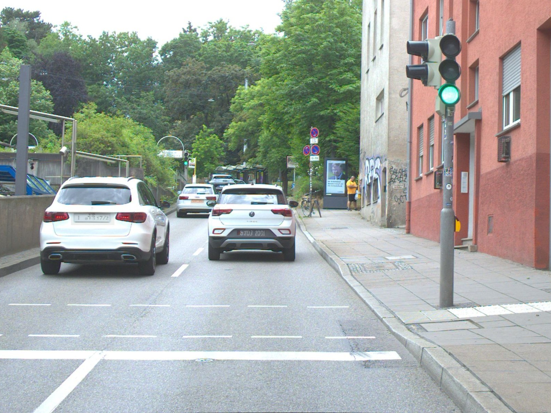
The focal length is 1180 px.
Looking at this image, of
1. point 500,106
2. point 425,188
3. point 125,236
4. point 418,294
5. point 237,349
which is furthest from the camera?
point 425,188

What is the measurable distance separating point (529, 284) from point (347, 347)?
18.0 feet

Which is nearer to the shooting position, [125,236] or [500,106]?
[125,236]

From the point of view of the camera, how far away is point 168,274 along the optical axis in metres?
19.5

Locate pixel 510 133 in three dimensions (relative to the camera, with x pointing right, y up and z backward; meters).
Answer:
(4.08, 1.26, -20.53)

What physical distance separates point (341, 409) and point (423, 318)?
4.99m

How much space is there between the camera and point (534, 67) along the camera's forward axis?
18.8 m

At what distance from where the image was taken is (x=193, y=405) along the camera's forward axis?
26.8 feet

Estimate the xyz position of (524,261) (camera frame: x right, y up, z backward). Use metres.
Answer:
(4.04, -0.88, -19.16)

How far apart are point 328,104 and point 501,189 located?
39275 millimetres

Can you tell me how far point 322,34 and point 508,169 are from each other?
41391mm

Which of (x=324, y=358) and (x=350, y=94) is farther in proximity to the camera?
(x=350, y=94)

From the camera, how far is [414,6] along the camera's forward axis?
38220mm

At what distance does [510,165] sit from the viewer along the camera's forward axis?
20579 millimetres

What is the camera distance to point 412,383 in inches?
356

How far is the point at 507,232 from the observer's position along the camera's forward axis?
66.8ft

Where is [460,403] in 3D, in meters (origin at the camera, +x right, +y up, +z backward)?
(1.28, -1.35, -8.16)

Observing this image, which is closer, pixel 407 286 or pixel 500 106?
pixel 407 286

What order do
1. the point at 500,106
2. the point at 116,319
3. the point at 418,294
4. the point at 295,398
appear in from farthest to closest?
the point at 500,106
the point at 418,294
the point at 116,319
the point at 295,398

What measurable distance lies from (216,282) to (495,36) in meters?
7.77

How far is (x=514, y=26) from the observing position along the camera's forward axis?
20458 mm

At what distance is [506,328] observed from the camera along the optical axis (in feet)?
38.0

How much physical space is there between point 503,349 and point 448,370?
3.82 ft
